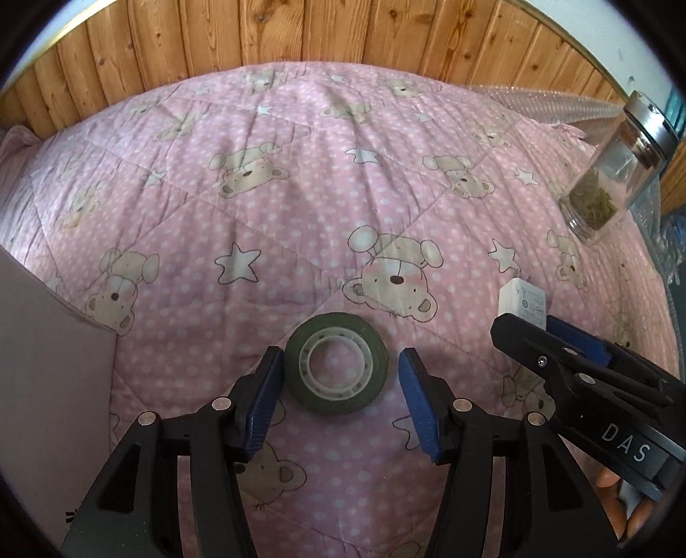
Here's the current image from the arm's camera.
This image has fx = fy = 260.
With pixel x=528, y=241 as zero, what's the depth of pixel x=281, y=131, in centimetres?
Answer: 2.6 centimetres
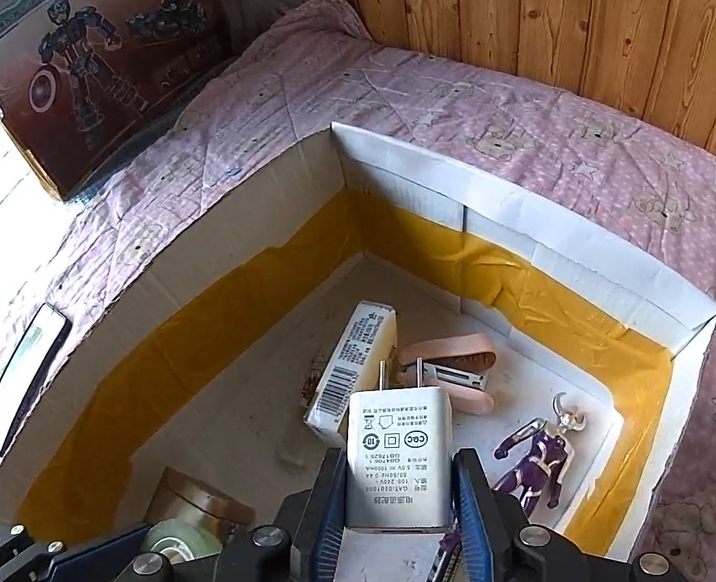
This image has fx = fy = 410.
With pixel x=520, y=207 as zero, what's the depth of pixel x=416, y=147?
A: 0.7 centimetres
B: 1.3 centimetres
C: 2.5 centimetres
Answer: C
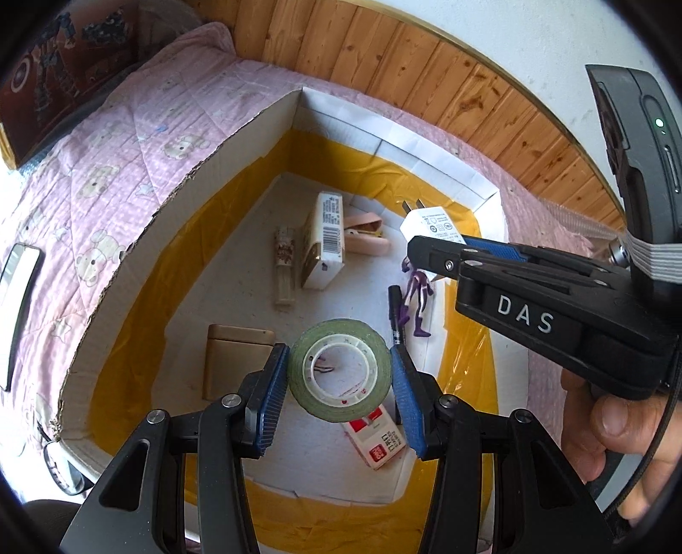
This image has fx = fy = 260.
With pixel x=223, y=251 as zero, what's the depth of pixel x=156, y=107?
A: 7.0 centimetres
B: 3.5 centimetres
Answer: A
